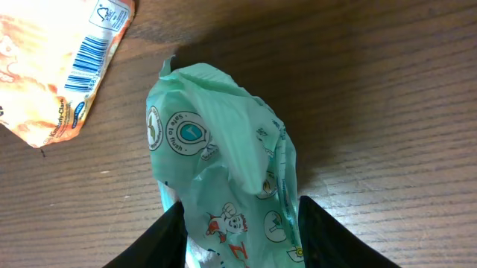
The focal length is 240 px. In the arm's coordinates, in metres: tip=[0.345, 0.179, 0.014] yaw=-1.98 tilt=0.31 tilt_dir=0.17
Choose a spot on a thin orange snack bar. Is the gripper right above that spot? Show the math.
Thin orange snack bar: at (62, 33)
Where the gripper would land: (235, 221)
Error right in the image ~ -0.061 m
Error up in the image ~ 0.071 m
Image right, in the arm's axes = (cos(yaw), sin(yaw)) = (cos(-1.98), sin(-1.98)) = (-0.398, -0.917)
Image up, in the arm's axes = (-sin(yaw), cos(yaw)) = (0.917, -0.398)
Move = error right * image right + error up * image up = -0.061 * (-0.398, -0.917) + 0.071 * (0.917, -0.398) = (0.089, 0.028) m
Goal = tip + move = (0.345, 0.179) + (0.089, 0.028) = (0.434, 0.207) m
Distance to move = sqrt(0.089**2 + 0.028**2) = 0.093 m
Lined up (within 0.02 m)? 0.093 >= 0.02, so no
